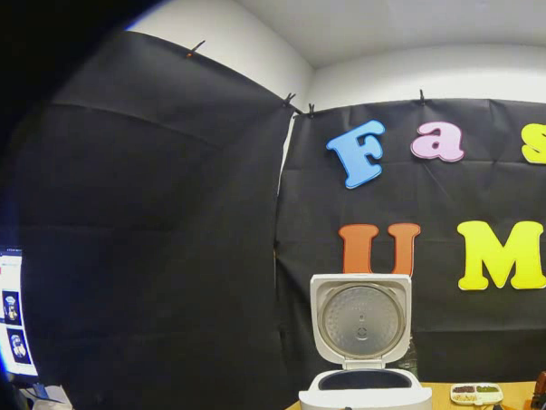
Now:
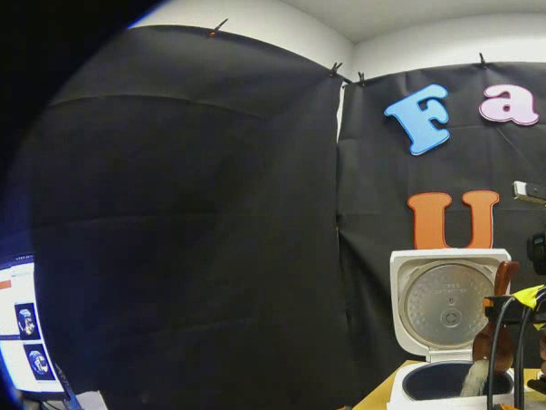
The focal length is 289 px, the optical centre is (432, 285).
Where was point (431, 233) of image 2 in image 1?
[358, 261]
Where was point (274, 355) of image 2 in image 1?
[216, 365]
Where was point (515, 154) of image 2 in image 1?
[438, 189]
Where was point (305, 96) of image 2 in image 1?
[258, 126]
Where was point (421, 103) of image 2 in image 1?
[360, 139]
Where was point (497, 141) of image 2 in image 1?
[423, 177]
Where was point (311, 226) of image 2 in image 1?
[252, 249]
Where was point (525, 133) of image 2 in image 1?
[449, 169]
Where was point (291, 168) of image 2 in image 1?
[238, 195]
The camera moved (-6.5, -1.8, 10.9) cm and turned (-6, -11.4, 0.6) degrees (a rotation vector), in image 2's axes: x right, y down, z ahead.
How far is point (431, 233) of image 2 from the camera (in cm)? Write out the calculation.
Same point in image 1: (358, 261)
Lens distortion: too large to triangulate
Estimated depth ≈ 96.1 cm
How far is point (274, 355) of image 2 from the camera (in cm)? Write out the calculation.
Same point in image 1: (216, 365)
Lens distortion: too large to triangulate
Estimated depth ≈ 76.0 cm
